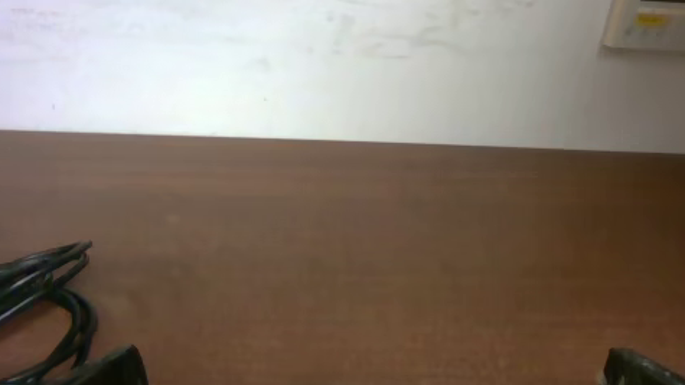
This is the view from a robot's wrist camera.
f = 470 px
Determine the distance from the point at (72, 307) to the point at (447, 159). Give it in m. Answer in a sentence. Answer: The point at (72, 307) and the point at (447, 159) are 0.423 m apart.
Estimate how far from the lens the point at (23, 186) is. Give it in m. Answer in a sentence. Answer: Along the camera's viewing axis, the point at (23, 186) is 0.498 m out.
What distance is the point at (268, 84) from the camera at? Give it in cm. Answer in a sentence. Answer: The point at (268, 84) has a depth from the camera of 59.1 cm.
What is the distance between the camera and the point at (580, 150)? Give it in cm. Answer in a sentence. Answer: The distance from the camera to the point at (580, 150) is 62.7 cm.
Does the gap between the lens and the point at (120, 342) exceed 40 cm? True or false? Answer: False
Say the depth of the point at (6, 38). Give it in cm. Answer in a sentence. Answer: The camera sees the point at (6, 38) at a depth of 56.9 cm.
